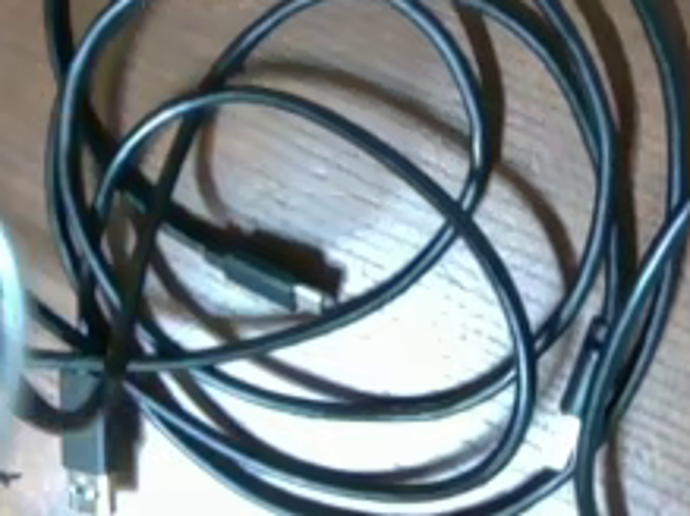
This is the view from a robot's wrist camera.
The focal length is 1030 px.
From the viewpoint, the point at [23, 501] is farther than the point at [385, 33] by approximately 54mm.
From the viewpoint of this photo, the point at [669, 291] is 231mm away.
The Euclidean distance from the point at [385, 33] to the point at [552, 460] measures 111mm.
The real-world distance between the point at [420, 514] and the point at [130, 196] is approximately 109mm.
